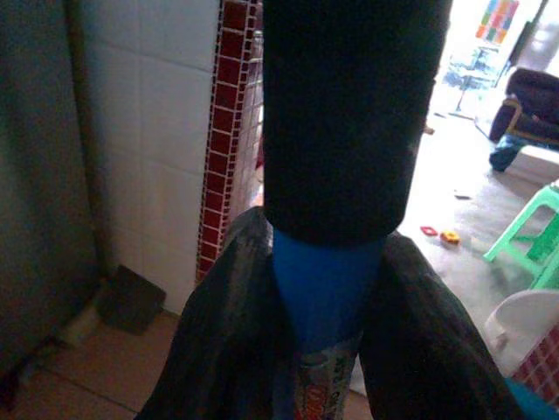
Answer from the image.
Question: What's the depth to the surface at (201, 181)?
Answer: About 81.1 cm.

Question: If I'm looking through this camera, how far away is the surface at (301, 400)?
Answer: The camera is 8.0 cm from the surface at (301, 400).

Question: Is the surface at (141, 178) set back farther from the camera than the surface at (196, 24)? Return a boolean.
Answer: true

